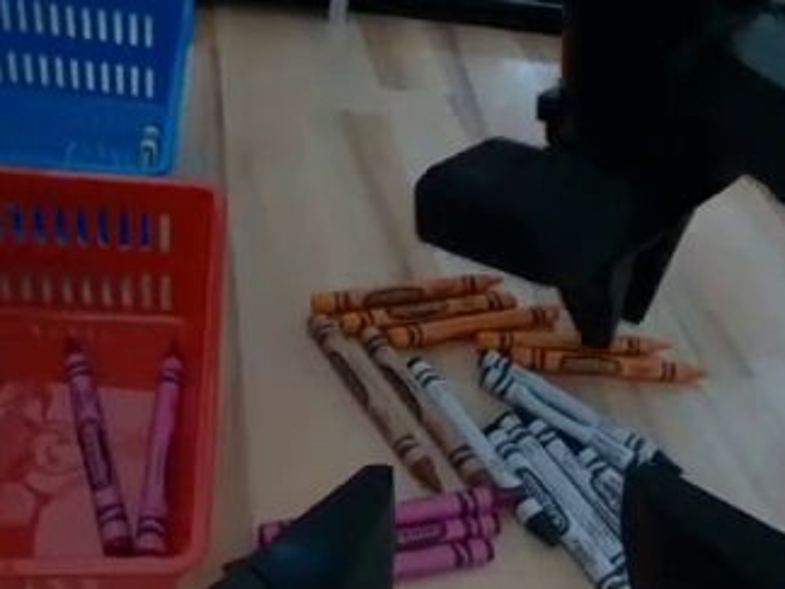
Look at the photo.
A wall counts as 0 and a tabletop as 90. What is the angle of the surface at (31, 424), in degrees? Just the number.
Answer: 89
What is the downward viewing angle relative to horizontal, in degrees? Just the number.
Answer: 41
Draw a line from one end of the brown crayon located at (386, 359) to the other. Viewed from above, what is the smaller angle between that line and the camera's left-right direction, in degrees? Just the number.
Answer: 57
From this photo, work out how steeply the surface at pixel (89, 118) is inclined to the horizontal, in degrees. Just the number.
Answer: 3
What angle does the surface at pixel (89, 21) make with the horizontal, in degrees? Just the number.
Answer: 77
